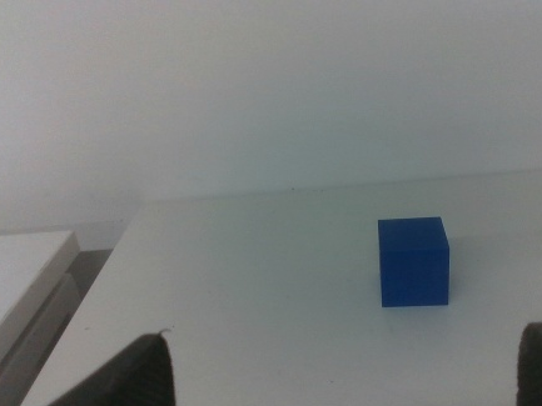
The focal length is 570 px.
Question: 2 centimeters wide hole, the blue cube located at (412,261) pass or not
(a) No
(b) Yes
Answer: (a) No

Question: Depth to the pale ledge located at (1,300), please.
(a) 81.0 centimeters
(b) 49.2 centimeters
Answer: (b) 49.2 centimeters

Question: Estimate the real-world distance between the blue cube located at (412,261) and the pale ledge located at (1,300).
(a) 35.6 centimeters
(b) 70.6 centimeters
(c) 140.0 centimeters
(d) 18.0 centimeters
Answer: (a) 35.6 centimeters

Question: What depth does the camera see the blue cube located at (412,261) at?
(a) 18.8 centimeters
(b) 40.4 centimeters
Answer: (b) 40.4 centimeters

